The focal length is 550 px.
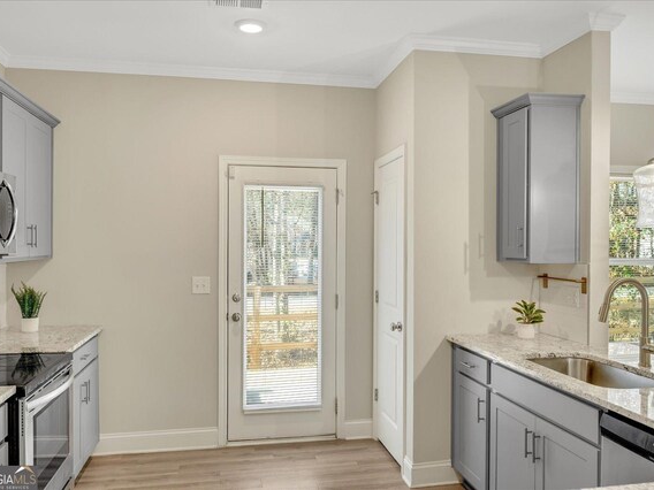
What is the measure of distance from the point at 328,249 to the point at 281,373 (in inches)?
39.0

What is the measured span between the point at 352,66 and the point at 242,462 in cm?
285

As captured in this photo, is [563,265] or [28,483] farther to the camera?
[563,265]

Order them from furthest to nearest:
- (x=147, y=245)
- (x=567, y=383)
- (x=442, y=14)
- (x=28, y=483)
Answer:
(x=147, y=245) > (x=442, y=14) > (x=567, y=383) > (x=28, y=483)

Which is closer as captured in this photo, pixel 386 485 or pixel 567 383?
pixel 567 383

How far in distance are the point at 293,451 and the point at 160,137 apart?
2.43 metres

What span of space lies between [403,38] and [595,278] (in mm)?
1830

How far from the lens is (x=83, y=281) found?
12.7 ft

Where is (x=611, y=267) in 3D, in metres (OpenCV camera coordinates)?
(2.39, 0.19, 4.60)

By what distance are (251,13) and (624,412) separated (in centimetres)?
262

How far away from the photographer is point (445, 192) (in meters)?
3.44

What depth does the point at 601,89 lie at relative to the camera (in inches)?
121

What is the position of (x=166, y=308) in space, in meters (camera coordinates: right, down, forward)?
(-1.15, 0.46, 3.96)

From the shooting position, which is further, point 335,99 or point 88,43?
point 335,99

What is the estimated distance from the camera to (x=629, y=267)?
463 cm

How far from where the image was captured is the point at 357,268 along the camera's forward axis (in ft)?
13.8

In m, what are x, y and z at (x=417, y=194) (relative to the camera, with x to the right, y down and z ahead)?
(0.56, -0.31, 3.40)

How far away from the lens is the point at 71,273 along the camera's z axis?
3847 mm

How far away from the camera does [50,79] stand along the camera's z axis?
383 cm

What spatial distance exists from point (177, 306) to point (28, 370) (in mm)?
1430

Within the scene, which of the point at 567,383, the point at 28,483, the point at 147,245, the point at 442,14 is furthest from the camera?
the point at 147,245

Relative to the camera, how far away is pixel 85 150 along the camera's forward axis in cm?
387

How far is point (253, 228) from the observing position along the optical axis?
4.07 m
